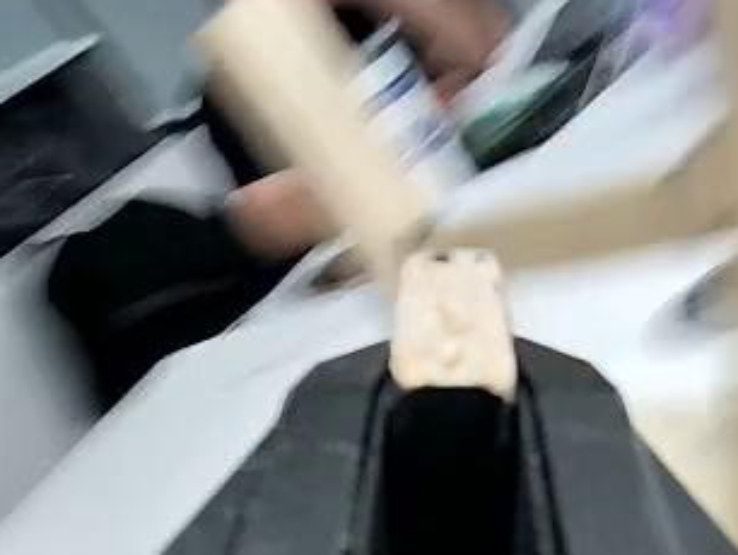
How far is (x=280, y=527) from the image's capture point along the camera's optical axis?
59mm

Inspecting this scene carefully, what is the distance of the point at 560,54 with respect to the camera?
0.951m

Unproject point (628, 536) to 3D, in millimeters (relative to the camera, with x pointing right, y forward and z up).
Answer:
(21, 57, -21)

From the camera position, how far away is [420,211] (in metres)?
0.291

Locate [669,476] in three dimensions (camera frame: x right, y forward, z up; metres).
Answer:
(0.027, 0.063, -0.018)

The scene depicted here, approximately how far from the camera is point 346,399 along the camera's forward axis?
74 millimetres

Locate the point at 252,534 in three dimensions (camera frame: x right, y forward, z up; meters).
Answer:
(-0.010, 0.059, -0.021)

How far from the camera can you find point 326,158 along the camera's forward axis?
0.916 ft

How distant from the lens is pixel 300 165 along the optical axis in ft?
0.929

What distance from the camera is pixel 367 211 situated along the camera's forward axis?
11.16 inches

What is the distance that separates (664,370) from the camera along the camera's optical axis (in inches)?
13.49

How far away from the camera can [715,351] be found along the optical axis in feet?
1.089
